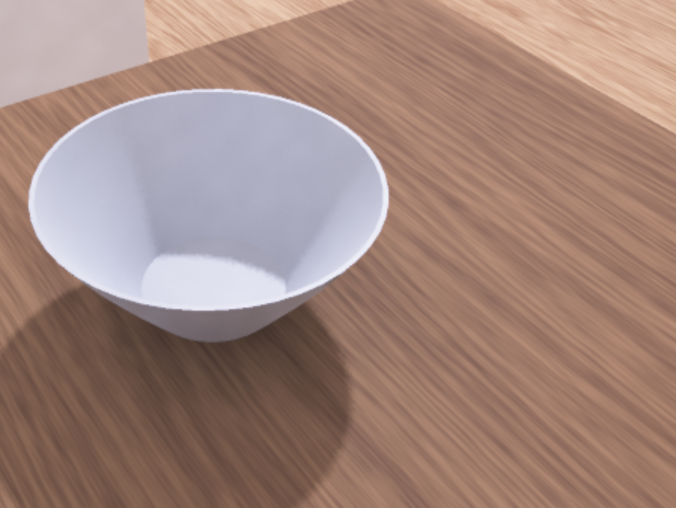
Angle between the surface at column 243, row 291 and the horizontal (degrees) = 0
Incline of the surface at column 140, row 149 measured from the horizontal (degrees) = 57
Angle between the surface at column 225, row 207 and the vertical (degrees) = 35
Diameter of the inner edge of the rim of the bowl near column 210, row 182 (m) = 0.107
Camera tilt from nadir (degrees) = 48
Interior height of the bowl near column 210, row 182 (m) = 0.044
